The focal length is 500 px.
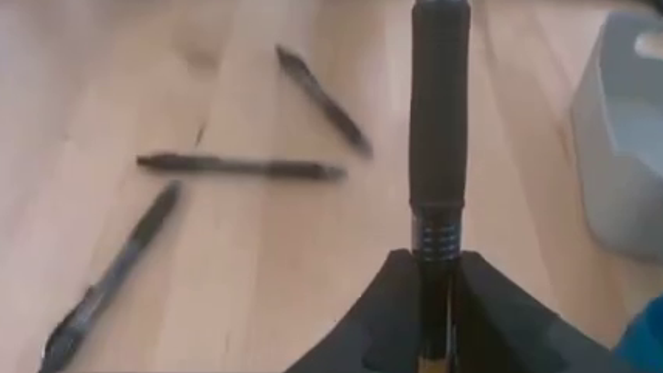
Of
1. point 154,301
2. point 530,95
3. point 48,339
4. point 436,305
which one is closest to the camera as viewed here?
point 436,305

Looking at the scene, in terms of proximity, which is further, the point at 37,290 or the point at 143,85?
the point at 143,85

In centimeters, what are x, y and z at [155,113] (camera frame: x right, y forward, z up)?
(-12.9, 39.0, 5.4)

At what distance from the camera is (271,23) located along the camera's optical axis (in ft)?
1.572

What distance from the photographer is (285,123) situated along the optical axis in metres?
0.394

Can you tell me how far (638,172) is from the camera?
286 millimetres

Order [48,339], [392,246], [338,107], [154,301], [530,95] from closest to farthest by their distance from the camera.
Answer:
[48,339] → [154,301] → [392,246] → [338,107] → [530,95]

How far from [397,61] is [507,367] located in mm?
418

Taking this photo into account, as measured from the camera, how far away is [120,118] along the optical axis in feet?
1.261

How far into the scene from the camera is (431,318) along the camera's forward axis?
0.093 meters

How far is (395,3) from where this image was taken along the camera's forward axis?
0.525m

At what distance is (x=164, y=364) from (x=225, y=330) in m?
0.034

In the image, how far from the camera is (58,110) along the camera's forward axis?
15.13 inches

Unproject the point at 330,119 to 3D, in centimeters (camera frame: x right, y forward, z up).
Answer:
(0.1, 39.9, 5.2)

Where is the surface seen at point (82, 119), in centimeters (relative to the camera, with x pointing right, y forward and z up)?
(-17.6, 38.0, 4.7)

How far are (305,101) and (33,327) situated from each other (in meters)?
0.239

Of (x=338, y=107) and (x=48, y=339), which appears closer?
(x=48, y=339)

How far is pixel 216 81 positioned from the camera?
1.376ft

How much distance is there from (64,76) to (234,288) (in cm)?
23.4

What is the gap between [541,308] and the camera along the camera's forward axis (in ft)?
0.241

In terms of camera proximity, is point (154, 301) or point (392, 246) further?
point (392, 246)

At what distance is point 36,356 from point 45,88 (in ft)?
0.708

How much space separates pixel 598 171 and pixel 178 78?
32.8cm
